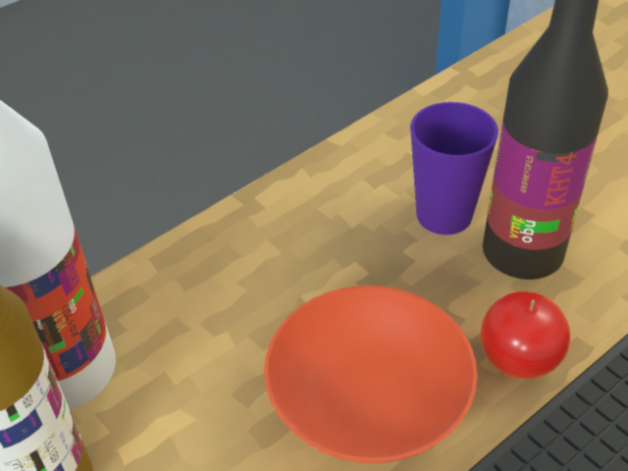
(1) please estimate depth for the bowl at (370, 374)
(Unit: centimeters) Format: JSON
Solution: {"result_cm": 71.6}
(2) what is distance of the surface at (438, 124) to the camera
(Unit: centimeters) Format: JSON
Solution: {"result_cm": 80.6}
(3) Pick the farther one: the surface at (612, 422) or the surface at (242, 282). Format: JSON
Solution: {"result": "surface at (242, 282)"}
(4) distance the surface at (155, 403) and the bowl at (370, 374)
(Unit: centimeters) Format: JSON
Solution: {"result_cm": 17.7}
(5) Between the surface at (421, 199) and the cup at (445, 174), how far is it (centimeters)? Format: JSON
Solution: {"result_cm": 5.4}
